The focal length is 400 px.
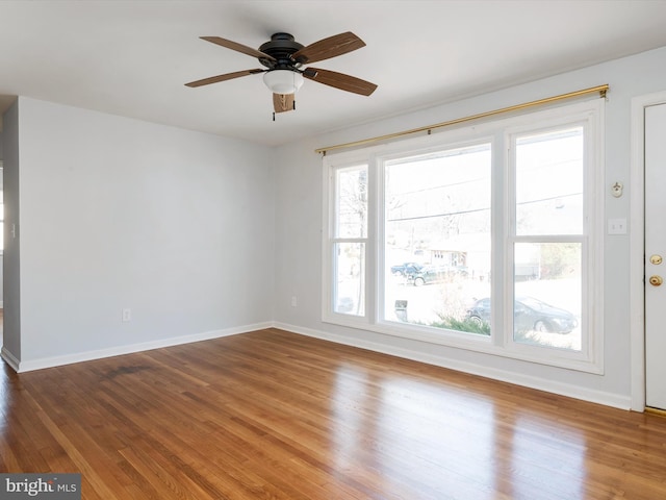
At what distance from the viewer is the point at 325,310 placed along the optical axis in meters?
5.03

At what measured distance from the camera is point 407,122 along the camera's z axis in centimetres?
417

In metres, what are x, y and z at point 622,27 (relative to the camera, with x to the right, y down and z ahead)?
(1.79, -1.37, 2.49)

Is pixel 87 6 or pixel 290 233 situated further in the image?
pixel 290 233

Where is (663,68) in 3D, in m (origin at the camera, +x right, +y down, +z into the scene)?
(2.25, -1.24, 2.75)

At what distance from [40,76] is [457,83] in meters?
3.40

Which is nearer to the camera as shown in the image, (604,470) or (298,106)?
(604,470)

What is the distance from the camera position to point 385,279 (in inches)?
177

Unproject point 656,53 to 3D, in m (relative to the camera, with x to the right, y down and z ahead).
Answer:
(2.22, -1.35, 2.77)

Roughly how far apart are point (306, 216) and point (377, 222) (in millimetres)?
1162

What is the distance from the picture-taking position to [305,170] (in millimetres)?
5266

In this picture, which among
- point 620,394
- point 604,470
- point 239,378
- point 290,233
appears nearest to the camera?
point 604,470

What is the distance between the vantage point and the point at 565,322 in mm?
3203

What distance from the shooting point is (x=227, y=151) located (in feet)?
17.1

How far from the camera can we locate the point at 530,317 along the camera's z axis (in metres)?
3.39

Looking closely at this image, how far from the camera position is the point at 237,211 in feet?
17.5

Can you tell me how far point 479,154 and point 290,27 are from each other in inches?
83.7

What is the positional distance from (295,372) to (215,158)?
291 centimetres

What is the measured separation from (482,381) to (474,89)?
252 centimetres

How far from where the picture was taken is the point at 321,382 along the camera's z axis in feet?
11.2

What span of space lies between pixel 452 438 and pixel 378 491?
73cm

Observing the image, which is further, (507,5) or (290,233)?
(290,233)

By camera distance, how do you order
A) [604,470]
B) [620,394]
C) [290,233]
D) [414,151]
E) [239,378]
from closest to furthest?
[604,470] < [620,394] < [239,378] < [414,151] < [290,233]
